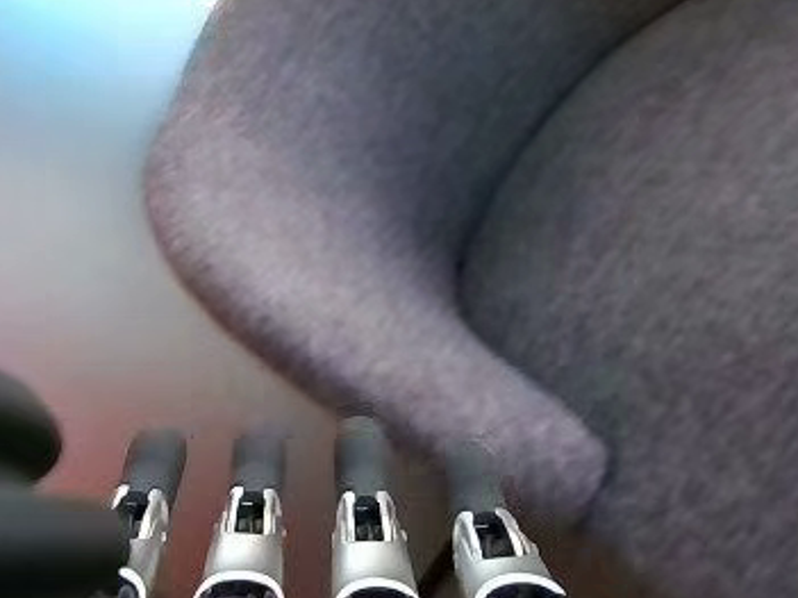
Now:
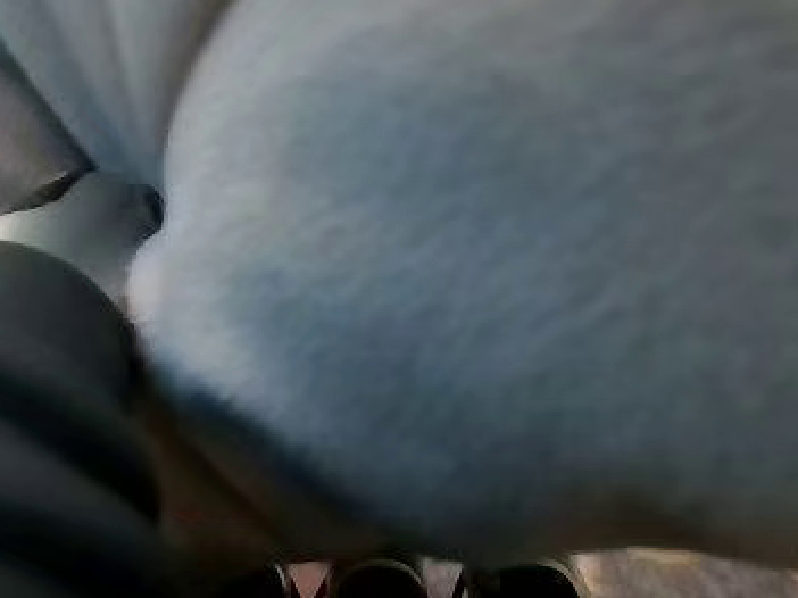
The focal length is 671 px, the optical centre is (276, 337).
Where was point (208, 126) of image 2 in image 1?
out of view
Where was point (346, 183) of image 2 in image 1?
out of view
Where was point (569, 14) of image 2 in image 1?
out of view
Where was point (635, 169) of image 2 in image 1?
out of view
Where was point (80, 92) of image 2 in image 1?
out of view
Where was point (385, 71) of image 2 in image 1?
out of view
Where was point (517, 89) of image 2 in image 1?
out of view
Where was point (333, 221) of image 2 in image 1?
out of view
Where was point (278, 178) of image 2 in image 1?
out of view
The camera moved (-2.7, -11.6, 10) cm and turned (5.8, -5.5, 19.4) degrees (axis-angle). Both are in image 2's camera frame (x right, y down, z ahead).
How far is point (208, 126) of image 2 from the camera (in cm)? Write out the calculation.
In image 1: out of view, so can't triangulate
Depth by eye ≈ 7.5 cm
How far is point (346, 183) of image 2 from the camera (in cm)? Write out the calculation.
In image 1: out of view, so can't triangulate
Depth by eye ≈ 6.3 cm
